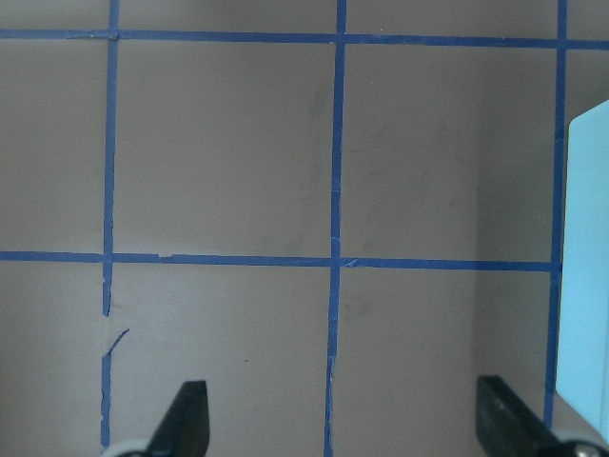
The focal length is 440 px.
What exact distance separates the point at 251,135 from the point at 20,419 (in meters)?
0.41

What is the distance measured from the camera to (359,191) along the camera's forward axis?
0.48m

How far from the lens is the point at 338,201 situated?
47.7 centimetres

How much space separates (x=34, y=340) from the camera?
1.583 feet

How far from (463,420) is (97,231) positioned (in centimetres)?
45.2

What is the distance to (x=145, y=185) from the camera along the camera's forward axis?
477 millimetres

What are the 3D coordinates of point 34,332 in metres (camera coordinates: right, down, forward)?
(-0.303, 0.118, 0.482)

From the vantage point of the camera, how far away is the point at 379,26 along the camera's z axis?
0.47m

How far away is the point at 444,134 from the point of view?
474 mm

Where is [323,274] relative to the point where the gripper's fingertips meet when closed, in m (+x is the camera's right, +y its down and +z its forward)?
(0.003, -0.006, 0.320)

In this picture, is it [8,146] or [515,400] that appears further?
[8,146]

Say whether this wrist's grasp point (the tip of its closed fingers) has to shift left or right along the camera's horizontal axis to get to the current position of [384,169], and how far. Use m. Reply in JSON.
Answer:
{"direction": "right", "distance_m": 0.070}

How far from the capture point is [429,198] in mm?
476

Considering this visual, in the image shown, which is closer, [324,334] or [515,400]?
[515,400]

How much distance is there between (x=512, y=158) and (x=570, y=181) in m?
0.06

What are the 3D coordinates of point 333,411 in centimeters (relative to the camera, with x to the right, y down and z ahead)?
(2.6, 20.5, 48.4)

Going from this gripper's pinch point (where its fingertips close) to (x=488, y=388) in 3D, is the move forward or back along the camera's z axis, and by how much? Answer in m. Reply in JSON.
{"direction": "back", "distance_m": 0.024}

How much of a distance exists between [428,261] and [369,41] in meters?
0.24

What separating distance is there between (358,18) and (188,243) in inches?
11.93

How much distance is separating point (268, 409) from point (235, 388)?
43 millimetres

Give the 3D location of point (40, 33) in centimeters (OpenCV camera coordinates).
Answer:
(-29.2, -20.7, 47.2)

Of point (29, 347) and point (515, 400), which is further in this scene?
point (29, 347)

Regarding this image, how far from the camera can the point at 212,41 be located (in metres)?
0.47

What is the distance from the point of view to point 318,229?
1.567 feet

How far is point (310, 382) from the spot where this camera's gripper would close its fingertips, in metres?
0.34
